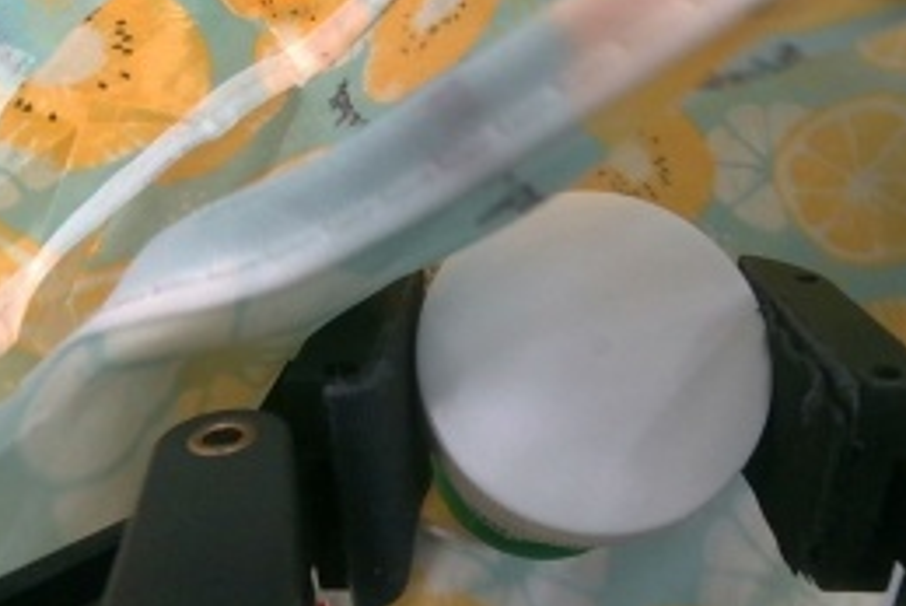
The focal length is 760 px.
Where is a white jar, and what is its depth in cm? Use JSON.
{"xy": [589, 390], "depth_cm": 8.0}
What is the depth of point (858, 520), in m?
0.07
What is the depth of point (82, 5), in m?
0.20
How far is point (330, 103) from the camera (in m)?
0.16
